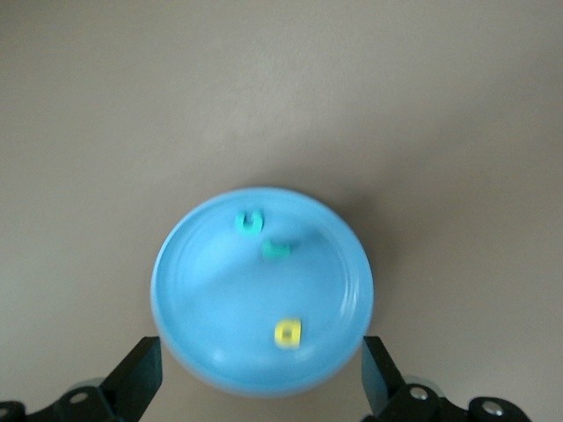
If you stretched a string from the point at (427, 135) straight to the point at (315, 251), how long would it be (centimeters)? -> about 14.2 centimetres
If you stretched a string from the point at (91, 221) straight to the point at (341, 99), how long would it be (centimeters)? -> about 24.9 centimetres
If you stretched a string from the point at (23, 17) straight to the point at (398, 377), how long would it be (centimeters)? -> about 36.7 centimetres
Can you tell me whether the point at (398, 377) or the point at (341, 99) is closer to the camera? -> the point at (398, 377)
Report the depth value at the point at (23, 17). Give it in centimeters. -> about 27.5 centimetres
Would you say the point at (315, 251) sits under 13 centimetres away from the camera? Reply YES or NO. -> NO
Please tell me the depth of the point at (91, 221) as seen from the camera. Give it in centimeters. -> about 31.1 centimetres
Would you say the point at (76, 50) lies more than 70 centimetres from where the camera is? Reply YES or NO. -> NO
